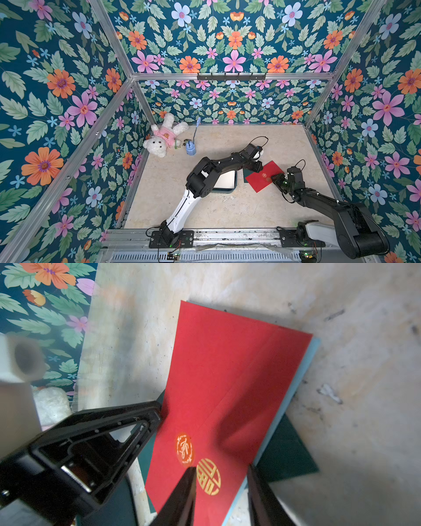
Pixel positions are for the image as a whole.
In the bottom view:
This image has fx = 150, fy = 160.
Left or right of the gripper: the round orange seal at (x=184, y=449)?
Left.
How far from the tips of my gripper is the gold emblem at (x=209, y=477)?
About 2.2 cm.
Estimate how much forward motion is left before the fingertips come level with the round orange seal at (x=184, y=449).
About 3.5 cm.
